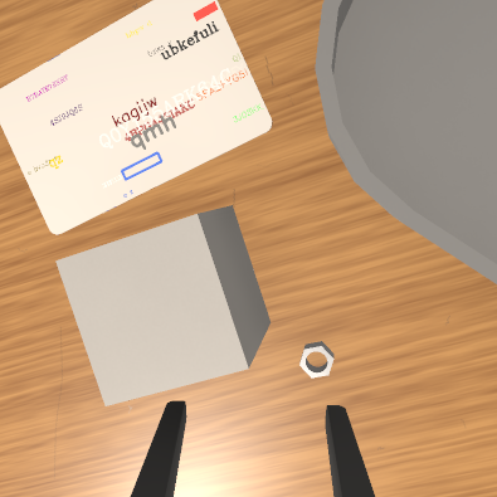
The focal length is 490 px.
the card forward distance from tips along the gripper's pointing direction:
2.1 inches
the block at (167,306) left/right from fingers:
left 0.9 inches
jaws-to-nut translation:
right 0.8 inches, up 0.2 inches, forward 0.5 inches
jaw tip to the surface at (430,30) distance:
4.9 inches
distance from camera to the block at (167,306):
4.9 inches
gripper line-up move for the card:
left 1.7 inches, up 3.2 inches
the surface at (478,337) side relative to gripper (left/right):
right
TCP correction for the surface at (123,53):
left 1.7 inches, up 3.8 inches
